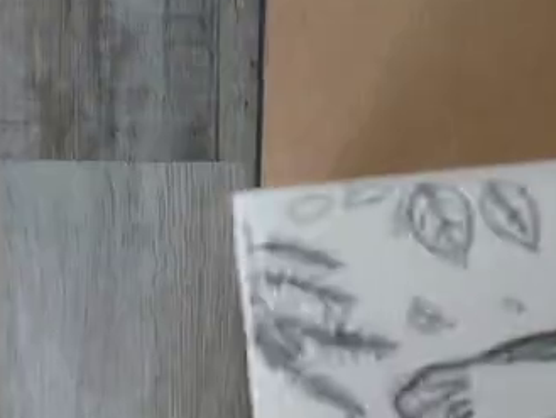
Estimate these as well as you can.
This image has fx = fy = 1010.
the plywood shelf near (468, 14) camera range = 296 millimeters
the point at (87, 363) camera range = 369 millimeters
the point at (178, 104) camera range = 370 millimeters
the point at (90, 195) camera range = 370 millimeters
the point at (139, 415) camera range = 369 millimeters
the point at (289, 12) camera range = 298 millimeters
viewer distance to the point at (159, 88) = 370 millimeters
